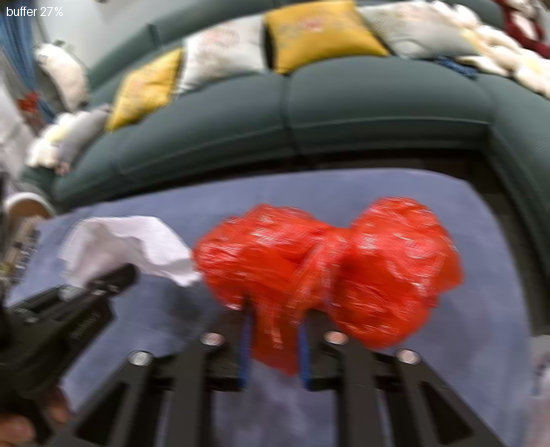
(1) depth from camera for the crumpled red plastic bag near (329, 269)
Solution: 9.5 cm.
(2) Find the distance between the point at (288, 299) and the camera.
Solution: 9.6 cm.
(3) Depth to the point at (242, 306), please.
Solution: 9.7 cm.
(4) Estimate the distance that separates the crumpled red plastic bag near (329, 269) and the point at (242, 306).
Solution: 4.0 cm.
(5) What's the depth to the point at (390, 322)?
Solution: 9.2 cm.
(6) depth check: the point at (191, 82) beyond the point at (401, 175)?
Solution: Yes.
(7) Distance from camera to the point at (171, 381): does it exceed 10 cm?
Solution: No.
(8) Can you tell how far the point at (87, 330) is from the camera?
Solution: 7.3 cm.
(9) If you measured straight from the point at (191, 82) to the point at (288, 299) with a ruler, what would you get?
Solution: 103.3 cm.
